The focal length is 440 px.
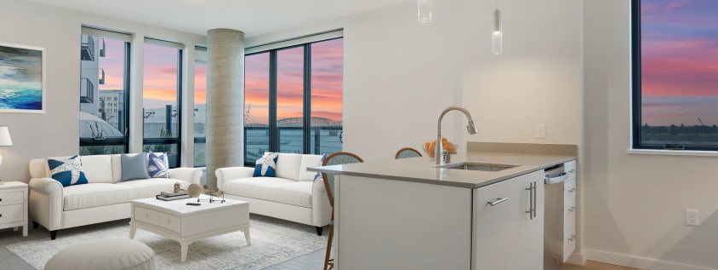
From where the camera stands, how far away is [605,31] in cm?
358

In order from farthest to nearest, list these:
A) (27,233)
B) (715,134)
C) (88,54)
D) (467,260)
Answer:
(88,54)
(27,233)
(715,134)
(467,260)

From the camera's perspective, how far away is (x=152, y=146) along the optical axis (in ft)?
19.6

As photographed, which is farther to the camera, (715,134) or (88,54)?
(88,54)

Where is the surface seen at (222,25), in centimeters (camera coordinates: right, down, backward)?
(-179, -144, -576)

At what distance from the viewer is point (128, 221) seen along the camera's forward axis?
489cm

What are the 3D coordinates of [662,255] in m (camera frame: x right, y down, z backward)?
(2.24, 0.89, -3.39)

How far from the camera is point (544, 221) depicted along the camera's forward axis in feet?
8.64

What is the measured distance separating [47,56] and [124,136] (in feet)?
4.38

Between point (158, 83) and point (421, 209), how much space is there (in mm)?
5291

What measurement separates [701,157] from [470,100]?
67.6 inches

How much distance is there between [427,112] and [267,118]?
2741 mm

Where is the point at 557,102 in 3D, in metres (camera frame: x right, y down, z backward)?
(1.59, -0.26, -3.63)

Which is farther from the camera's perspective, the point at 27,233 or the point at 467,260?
the point at 27,233

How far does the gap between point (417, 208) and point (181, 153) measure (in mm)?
5142

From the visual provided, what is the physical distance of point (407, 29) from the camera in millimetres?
4821

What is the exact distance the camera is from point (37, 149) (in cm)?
471

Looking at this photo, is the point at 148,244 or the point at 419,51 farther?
the point at 419,51

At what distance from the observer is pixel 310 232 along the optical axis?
4457 millimetres

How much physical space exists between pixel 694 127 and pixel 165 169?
5.31 m

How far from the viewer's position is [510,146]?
12.6 ft

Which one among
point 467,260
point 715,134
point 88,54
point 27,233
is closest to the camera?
point 467,260

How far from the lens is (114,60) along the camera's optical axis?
5606 mm
